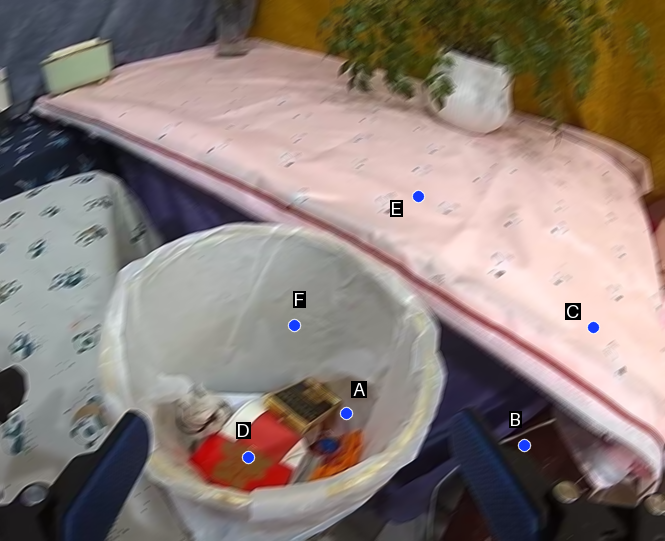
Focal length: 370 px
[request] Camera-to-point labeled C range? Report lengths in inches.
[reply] 10.7in
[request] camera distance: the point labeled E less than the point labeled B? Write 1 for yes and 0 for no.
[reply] 1
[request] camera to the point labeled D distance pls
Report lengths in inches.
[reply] 12.4in
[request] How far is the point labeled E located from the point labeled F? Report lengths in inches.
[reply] 7.7in
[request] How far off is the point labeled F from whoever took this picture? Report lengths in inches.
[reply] 16.1in
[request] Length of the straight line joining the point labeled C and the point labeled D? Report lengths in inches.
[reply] 13.5in
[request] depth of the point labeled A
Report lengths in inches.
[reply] 16.2in
